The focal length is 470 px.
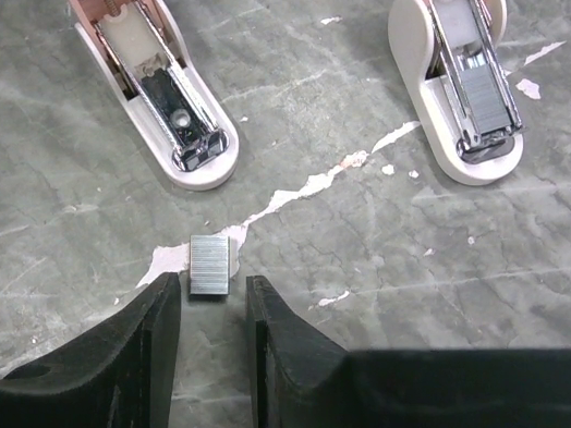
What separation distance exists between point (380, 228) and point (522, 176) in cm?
5.3

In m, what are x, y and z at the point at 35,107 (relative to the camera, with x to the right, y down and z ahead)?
(-0.088, -0.038, 0.157)

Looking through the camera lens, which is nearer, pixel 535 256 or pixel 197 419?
pixel 197 419

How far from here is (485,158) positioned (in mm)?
162

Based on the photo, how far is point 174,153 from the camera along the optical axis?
150 mm

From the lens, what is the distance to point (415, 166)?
16.9 cm

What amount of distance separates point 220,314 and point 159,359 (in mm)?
45

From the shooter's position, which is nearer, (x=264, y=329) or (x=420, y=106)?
(x=264, y=329)

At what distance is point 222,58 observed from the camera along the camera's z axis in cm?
16.9

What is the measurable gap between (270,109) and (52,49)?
0.081 meters

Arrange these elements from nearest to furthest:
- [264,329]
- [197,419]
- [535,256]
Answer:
[264,329] → [197,419] → [535,256]

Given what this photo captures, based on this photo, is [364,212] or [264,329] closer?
[264,329]

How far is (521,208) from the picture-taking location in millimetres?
170

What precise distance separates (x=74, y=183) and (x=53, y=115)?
0.026 metres

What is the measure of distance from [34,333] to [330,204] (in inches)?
4.17

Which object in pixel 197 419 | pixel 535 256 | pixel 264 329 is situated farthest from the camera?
pixel 535 256

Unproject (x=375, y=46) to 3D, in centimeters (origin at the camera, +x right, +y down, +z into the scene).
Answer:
(3.2, -6.0, 17.6)

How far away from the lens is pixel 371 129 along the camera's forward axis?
0.169 meters

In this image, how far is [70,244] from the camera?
0.490 feet

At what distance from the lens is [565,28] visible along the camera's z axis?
0.611 ft

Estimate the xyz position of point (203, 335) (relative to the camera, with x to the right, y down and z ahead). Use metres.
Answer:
(-0.027, 0.039, 0.149)

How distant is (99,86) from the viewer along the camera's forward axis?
16.1 centimetres

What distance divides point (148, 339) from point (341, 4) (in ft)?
0.462
